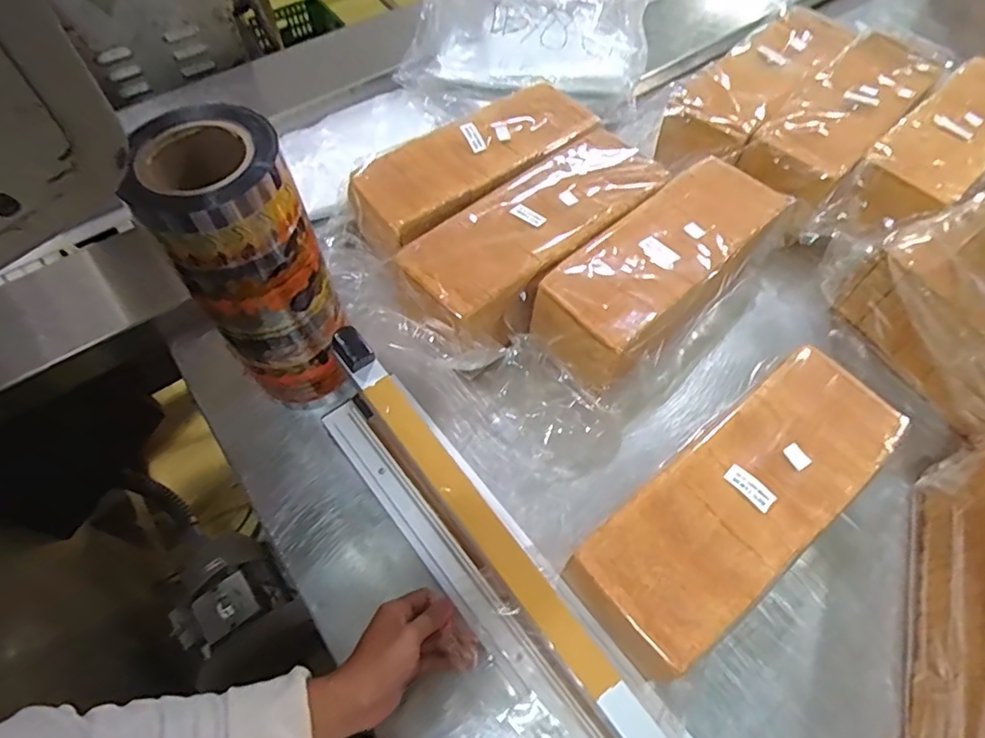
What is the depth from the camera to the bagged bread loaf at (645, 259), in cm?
68.8
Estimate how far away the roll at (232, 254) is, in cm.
56.1
